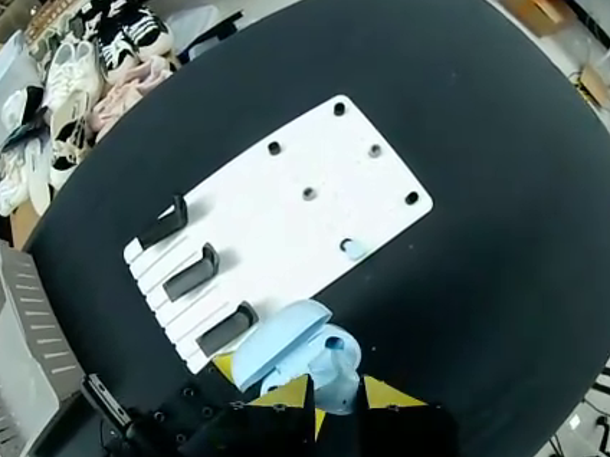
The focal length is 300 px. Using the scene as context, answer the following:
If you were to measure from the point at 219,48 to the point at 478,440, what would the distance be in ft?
1.936

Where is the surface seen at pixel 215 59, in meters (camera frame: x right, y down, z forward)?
(-0.122, -0.225, 0.345)

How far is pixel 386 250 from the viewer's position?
0.287 metres

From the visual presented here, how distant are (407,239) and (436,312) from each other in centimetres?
8.0

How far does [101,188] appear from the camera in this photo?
1.060 ft

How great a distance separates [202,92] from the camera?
13.20 inches

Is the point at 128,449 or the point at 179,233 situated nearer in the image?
the point at 128,449

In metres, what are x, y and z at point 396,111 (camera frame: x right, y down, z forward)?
(0.099, -0.135, 0.315)

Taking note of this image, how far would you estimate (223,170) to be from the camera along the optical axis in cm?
30.4

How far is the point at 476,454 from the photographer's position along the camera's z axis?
23.8cm

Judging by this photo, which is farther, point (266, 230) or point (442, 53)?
point (442, 53)

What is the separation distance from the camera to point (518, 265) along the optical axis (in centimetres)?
27.6

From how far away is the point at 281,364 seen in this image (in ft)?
0.340

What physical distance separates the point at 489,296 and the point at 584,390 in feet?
0.784

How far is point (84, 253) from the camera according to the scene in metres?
0.310

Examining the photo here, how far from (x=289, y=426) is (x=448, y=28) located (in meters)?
0.494

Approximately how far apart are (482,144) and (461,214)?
9.7 centimetres

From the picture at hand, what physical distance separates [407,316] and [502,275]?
0.394 feet

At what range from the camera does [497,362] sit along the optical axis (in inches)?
10.18

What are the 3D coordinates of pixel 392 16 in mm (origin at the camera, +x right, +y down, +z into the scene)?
(113, -311, 347)

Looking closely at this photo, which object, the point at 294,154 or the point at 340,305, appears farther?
the point at 294,154
